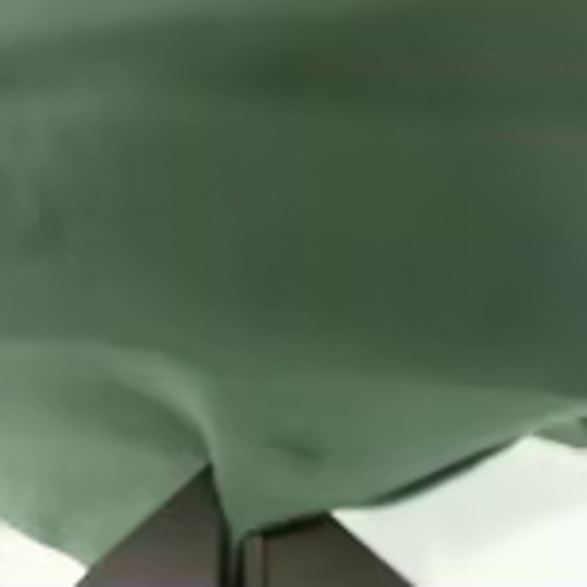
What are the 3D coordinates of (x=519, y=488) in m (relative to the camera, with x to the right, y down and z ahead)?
(0.083, 0.072, 0.331)

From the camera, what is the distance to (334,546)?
0.472 ft

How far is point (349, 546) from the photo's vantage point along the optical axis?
0.144 meters

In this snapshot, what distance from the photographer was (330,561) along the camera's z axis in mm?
138

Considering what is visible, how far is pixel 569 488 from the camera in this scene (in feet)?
1.053

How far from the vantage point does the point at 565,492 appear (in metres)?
0.322

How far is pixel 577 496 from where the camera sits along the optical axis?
0.320 m

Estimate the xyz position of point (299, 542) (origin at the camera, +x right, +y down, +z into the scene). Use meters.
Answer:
(0.001, 0.041, 0.146)

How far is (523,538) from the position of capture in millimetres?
331

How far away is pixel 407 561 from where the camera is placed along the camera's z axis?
14.13 inches

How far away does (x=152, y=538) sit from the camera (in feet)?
0.475
